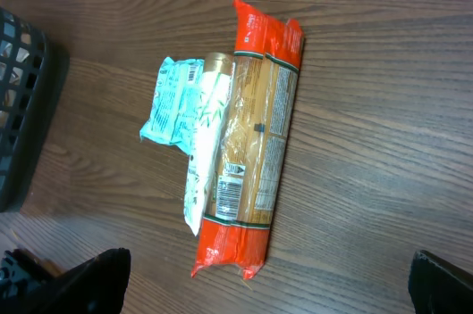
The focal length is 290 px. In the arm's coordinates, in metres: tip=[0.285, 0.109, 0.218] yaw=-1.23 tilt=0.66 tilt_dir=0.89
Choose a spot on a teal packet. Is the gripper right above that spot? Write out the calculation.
Teal packet: at (169, 125)
Spot straight below the gripper: (350, 217)
Gap right in the picture ≈ -0.222 m
Gap up in the picture ≈ 0.113 m
Picture right, in the arm's axes = (cos(yaw), sin(yaw)) = (cos(-1.23), sin(-1.23)) = (0.334, -0.942)
Picture up, in the arm's axes = (-sin(yaw), cos(yaw)) = (0.942, 0.334)
Move = gap right × picture right + gap up × picture up = -0.222 × (0.334, -0.942) + 0.113 × (0.942, 0.334) = (0.032, 0.247) m
New position = tip + move = (0.285, 0.109) + (0.032, 0.247) = (0.317, 0.356) m
Distance to move = √(0.032² + 0.247²) = 0.249 m
Lined up (within 0.02 m)? 0.249 ≥ 0.02, so no
